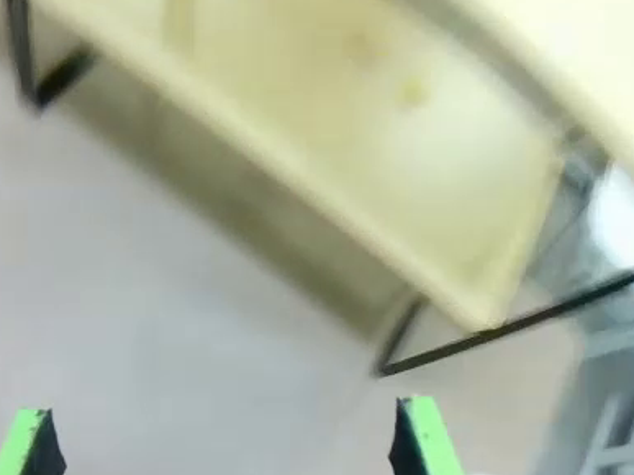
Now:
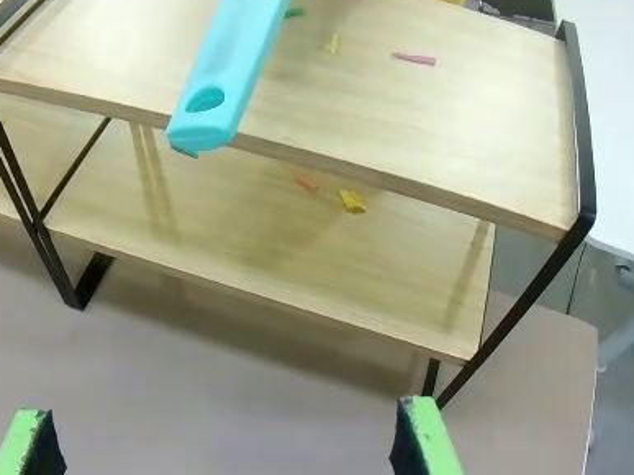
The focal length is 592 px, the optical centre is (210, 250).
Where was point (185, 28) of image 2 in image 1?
out of view
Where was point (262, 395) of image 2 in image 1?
[216, 277]
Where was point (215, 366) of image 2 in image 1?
[172, 224]
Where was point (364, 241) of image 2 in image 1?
[409, 141]
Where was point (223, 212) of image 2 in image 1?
[254, 43]
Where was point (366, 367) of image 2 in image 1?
[341, 285]
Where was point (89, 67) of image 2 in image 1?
out of view
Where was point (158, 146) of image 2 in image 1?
out of view
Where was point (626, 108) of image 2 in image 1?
out of view
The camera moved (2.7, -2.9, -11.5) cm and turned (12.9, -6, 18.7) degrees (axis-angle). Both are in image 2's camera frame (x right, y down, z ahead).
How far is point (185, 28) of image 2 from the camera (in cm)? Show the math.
In image 1: out of view, so can't triangulate
Estimated depth ≈ 39.3 cm
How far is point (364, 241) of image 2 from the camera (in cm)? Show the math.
In image 1: (409, 141)
Lens distortion: too large to triangulate
Estimated depth ≈ 50.5 cm
